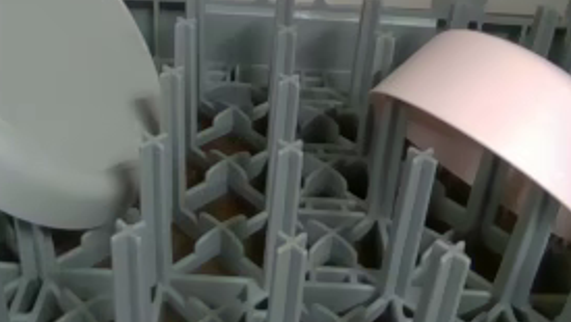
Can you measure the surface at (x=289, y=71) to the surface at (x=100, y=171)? About 12.7 centimetres
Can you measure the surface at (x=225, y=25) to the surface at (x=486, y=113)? About 22.3 centimetres
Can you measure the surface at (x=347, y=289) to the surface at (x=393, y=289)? About 2.1 centimetres
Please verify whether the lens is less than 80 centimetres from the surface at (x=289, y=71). Yes
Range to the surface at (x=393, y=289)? About 31.6 centimetres
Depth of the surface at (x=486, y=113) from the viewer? About 27.1 centimetres
